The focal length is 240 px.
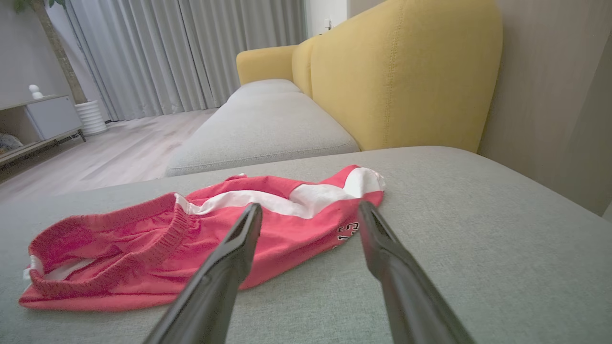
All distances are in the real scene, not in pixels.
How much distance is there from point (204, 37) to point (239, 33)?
1.552ft

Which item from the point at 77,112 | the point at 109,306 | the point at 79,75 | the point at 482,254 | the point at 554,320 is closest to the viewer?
the point at 554,320

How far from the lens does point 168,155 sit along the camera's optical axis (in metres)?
1.765

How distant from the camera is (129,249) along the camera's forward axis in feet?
0.785

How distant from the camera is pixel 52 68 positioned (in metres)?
2.431

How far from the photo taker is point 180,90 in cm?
334.9

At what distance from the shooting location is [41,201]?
41.7cm

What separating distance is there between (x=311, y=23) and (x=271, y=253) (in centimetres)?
330.7

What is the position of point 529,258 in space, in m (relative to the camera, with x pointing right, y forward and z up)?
(0.211, 0.216, -0.064)

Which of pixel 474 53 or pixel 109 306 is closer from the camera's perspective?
pixel 109 306

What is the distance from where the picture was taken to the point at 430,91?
1.791 ft

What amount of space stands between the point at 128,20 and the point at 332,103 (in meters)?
3.526

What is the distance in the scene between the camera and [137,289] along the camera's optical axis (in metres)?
0.202

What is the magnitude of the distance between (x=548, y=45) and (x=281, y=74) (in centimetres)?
252.0

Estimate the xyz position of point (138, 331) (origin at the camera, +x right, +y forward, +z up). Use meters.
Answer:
(-0.134, 0.182, -0.112)

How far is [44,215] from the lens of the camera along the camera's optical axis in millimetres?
359

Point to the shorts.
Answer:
(143,239)

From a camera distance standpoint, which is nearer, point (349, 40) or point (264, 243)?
point (264, 243)
